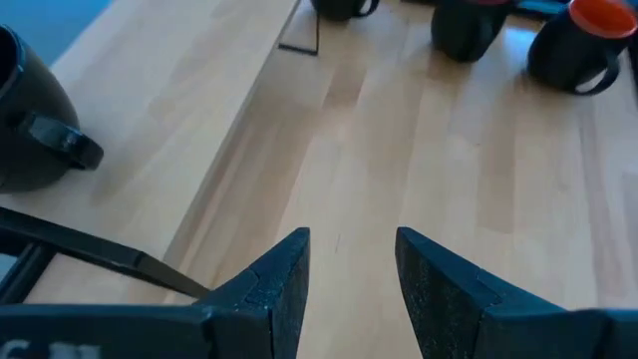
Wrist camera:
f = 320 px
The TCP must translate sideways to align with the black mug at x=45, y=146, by 19.2 centimeters to the left.
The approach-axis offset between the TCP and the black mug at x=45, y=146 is 10.8 centimeters.
